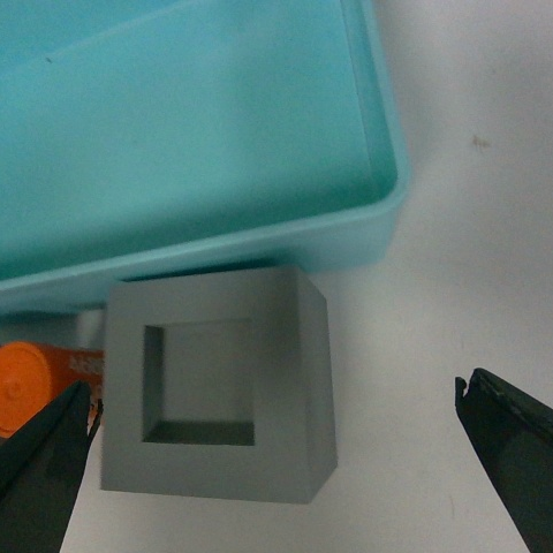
how much left or right till im lined up with the orange cylinder
Left 10.3 cm
How far in front of the tool tip does the orange cylinder sit along the gripper's pointing direction, ignoring sideways offset?
9.2 cm
